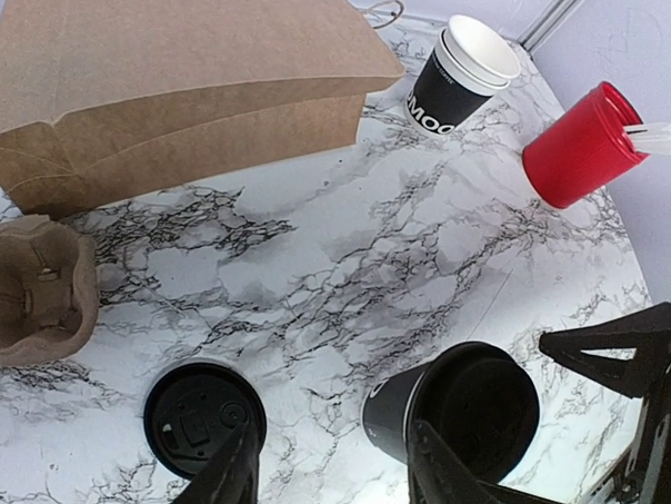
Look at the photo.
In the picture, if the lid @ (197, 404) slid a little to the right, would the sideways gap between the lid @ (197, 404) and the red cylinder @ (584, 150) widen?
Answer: no
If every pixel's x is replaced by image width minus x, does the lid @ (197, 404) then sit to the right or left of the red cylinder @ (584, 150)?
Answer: right
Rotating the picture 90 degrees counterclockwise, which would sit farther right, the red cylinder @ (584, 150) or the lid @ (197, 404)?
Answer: the lid
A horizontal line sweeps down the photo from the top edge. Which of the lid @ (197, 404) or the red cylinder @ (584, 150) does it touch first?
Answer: the red cylinder
